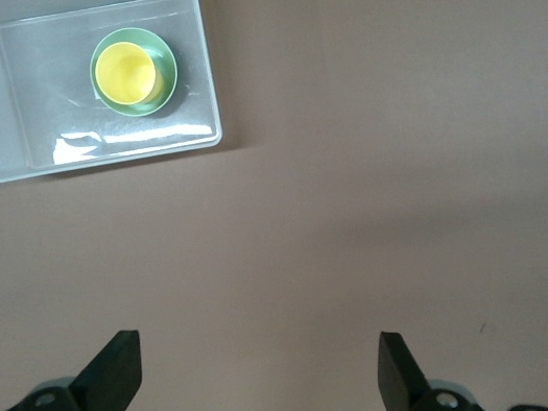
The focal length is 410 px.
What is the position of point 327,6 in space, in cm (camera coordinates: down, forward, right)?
(-29.4, 59.2, 7.9)

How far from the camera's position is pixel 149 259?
64.0 cm

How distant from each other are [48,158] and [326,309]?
491mm

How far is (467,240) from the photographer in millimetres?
639

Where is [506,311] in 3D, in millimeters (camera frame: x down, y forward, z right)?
(175, 655, 385)

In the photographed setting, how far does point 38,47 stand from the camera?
598mm

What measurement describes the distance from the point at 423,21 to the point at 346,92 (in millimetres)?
156

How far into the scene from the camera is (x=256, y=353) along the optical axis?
2.168ft

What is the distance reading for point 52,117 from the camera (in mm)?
612

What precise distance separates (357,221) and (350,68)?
0.770ft

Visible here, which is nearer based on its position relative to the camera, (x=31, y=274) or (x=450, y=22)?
(x=450, y=22)

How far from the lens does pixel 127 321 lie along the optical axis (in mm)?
652

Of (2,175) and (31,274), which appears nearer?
(2,175)

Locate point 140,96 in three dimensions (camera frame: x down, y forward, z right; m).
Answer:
(-0.150, 0.557, -0.183)

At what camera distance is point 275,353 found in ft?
2.169

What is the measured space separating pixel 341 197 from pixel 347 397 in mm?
338

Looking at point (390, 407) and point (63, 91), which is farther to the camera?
point (63, 91)

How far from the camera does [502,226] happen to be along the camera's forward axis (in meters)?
0.636

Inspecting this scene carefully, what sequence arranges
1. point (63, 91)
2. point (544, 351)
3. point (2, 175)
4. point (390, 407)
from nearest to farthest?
point (390, 407) → point (2, 175) → point (63, 91) → point (544, 351)

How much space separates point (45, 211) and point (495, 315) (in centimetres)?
73.9

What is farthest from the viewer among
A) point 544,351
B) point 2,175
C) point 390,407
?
point 544,351

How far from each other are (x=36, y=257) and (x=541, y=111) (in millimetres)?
820

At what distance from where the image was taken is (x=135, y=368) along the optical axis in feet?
0.493
